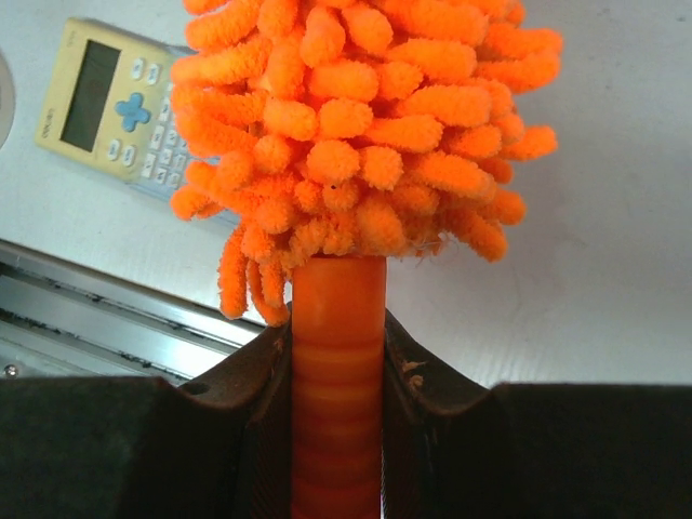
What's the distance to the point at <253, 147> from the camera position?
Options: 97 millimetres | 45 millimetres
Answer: 97 millimetres
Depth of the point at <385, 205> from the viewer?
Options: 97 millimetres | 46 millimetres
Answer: 97 millimetres
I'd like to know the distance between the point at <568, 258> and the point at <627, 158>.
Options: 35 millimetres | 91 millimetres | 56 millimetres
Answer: 56 millimetres
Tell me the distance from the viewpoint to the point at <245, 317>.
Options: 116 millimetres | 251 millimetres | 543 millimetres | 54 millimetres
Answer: 251 millimetres
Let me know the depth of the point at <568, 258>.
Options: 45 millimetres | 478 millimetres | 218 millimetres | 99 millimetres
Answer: 218 millimetres
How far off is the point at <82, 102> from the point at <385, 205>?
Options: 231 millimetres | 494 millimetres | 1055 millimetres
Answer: 231 millimetres
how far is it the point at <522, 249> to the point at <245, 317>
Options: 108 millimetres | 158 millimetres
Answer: 158 millimetres
